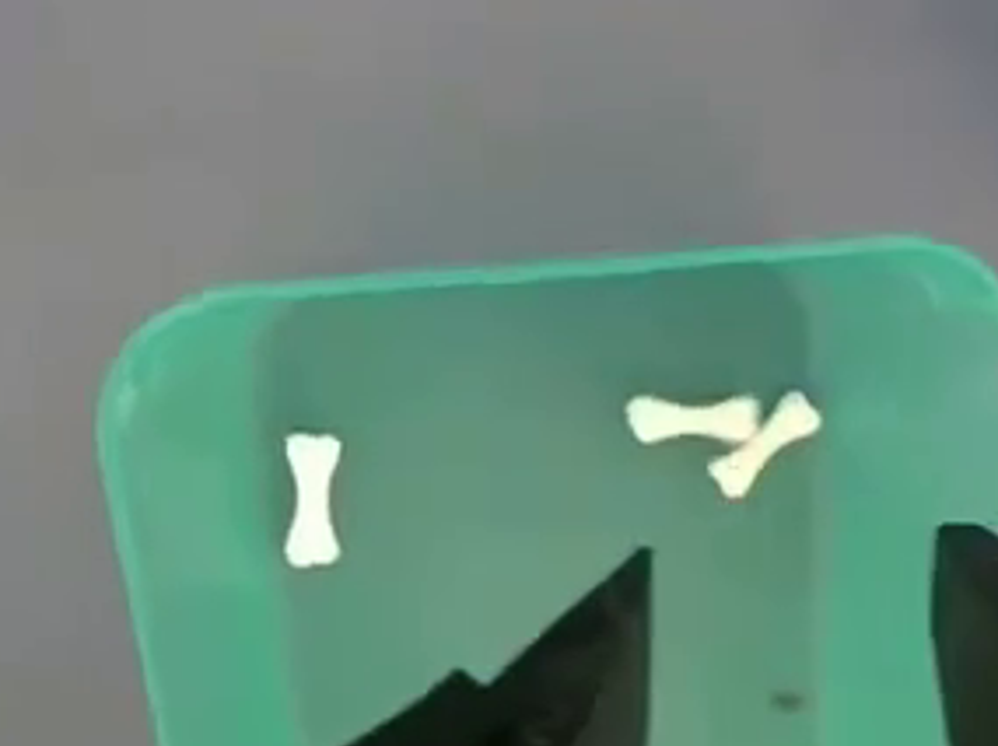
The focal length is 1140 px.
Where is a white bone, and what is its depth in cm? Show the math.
Position in the image: (796, 422)
Opposite edges: (722, 486), (809, 404)
Apparent span = √((809 - 722)² + (486 - 404)²) = 120 px
Physical span ≈ 2.4 cm
Distance from the camera = focal length · physical span / apparent span = 1140 · 2.4 / 120 = 22.8 cm
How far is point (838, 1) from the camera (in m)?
0.218
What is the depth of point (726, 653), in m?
0.244
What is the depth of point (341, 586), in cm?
22.2
